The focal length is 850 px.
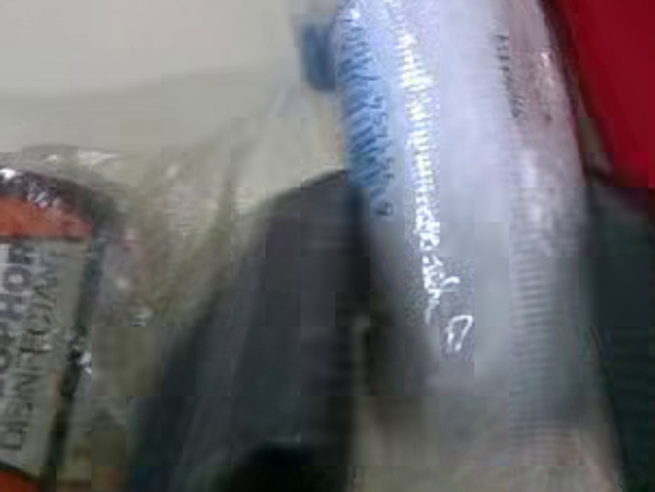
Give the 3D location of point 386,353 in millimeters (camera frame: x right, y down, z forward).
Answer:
(6, 10, 84)

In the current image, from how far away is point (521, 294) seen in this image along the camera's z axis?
82 mm

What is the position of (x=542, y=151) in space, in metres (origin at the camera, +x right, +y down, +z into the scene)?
(0.022, -0.010, 0.087)

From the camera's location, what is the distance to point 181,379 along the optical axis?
0.068 meters

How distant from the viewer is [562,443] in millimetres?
81

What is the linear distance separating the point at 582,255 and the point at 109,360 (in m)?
0.052

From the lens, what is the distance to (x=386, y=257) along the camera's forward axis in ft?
0.282

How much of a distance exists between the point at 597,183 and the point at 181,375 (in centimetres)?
4.8

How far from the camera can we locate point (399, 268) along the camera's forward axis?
0.085m

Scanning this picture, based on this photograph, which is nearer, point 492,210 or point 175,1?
point 492,210

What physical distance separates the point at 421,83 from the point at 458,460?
0.123 ft

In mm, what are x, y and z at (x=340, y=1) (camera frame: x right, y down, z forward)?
(2, -31, 105)

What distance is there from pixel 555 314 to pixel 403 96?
2.7cm

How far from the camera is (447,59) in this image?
3.46 inches

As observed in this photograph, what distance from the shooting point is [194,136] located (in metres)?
0.114

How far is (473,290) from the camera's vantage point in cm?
8.3

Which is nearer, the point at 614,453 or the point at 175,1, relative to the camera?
the point at 614,453

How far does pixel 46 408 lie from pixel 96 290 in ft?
0.043

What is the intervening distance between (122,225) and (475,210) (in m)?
0.041

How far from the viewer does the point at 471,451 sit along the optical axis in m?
0.083
